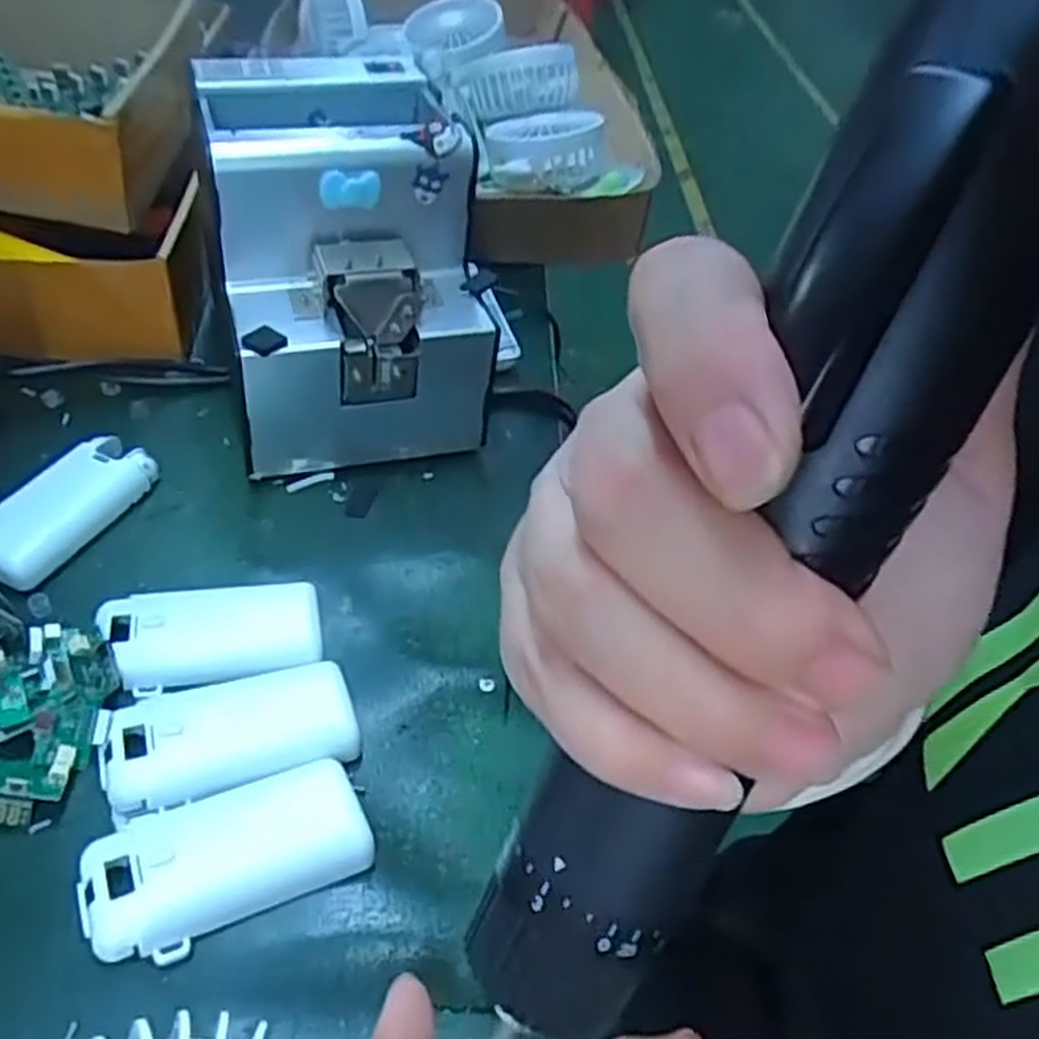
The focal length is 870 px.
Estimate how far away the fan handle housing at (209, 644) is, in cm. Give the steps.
Edges: (109, 647), (320, 621)
Physical size ≈ 9.0 cm
Apparent size = sqrt((320 - 109)^2 + (647 - 621)^2) = 213 px
Distance = focal length * physical size / apparent size = 870 * 9.0 / 213 = 36.8 cm
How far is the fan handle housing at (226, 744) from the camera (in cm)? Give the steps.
Edges: (98, 769), (351, 700)
Physical size ≈ 10.0 cm
Apparent size = sqrt((351 - 98)^2 + (769 - 700)^2) = 262 px
Distance = focal length * physical size / apparent size = 870 * 10.0 / 262 = 33.2 cm
